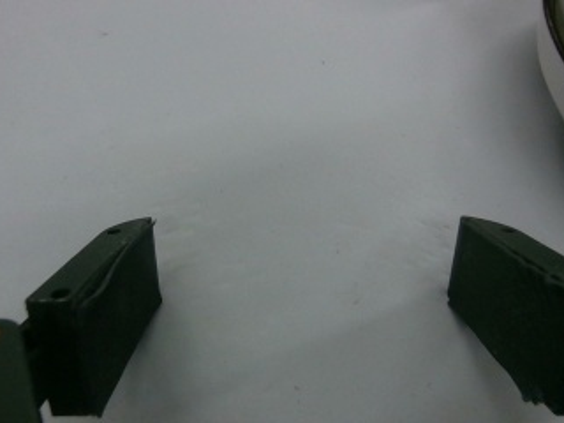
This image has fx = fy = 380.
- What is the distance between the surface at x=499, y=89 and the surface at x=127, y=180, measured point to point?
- Best guess: 13.5cm.
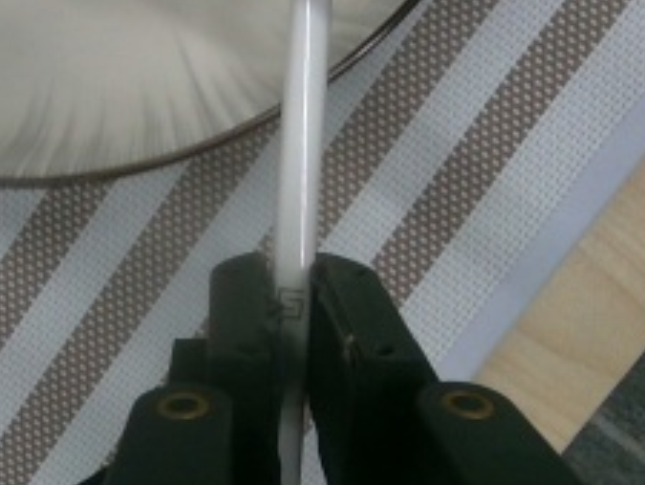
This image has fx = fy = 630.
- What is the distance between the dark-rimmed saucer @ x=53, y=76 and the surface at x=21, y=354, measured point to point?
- Best guess: 6.3cm.
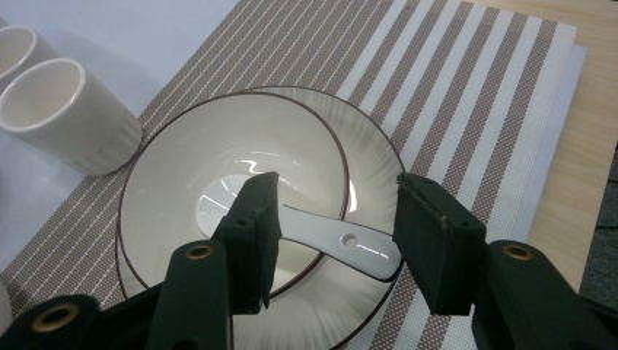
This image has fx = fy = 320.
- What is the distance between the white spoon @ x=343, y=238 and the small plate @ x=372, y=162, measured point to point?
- Best guess: 9.3cm.
